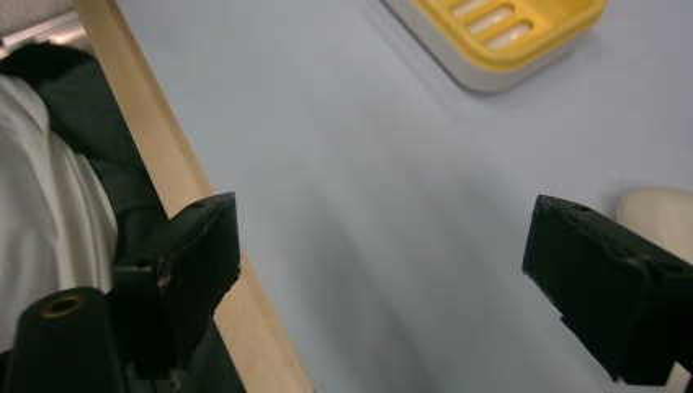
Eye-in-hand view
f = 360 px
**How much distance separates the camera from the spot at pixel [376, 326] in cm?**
The z-distance from the camera to the spot at pixel [376, 326] is 17.8 cm.

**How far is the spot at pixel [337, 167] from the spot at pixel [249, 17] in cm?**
The distance of the spot at pixel [337, 167] from the spot at pixel [249, 17] is about 13.5 cm.

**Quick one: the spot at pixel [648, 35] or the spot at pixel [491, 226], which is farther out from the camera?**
Of the spot at pixel [491, 226] and the spot at pixel [648, 35], the more remote from the camera is the spot at pixel [648, 35].

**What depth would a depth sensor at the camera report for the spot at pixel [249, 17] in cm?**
From where the picture was taken, the spot at pixel [249, 17] is about 25.3 cm away.

